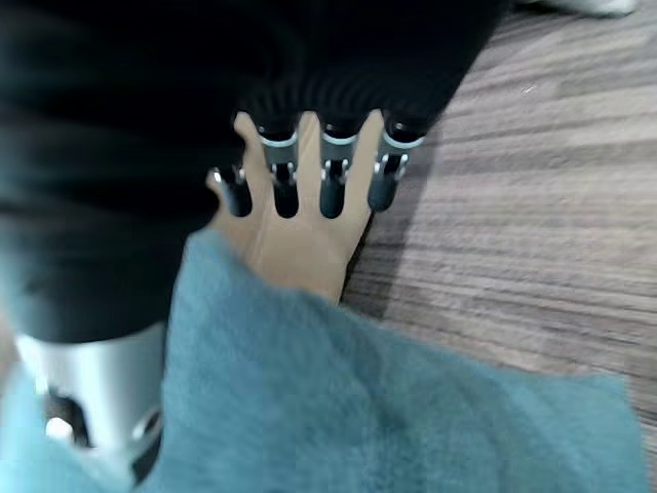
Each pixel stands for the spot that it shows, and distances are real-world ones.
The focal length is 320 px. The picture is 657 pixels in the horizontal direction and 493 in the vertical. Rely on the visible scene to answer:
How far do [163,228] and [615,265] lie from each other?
636 millimetres

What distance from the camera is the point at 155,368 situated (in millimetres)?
125

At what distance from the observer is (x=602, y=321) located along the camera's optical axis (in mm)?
470

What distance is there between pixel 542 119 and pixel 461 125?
0.153 m

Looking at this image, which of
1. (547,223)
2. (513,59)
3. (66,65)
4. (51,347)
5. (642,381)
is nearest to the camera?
(66,65)

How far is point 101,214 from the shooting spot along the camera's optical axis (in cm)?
6.5

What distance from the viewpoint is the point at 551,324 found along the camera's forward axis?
1.659 ft

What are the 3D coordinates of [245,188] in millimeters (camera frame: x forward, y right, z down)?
(169, -35, -39)

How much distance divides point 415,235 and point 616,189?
32.7cm

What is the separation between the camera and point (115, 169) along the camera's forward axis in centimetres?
6.1

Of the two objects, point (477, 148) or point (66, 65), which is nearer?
point (66, 65)

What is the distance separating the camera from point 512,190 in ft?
2.015

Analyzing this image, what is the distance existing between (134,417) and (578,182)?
706 millimetres

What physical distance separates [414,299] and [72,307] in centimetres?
62.0

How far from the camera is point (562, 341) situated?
0.491 meters

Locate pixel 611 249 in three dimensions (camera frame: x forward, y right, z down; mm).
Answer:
(494, 455, -20)

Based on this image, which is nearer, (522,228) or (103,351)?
(103,351)

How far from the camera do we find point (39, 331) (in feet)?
0.336

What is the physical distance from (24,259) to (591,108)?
82.8cm

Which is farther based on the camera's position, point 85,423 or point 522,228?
point 522,228

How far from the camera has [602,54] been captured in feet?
2.027

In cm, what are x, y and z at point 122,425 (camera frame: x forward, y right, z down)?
(12.6, -7.4, 6.4)

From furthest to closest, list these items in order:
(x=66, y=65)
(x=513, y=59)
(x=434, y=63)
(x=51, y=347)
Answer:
(x=513, y=59)
(x=51, y=347)
(x=434, y=63)
(x=66, y=65)
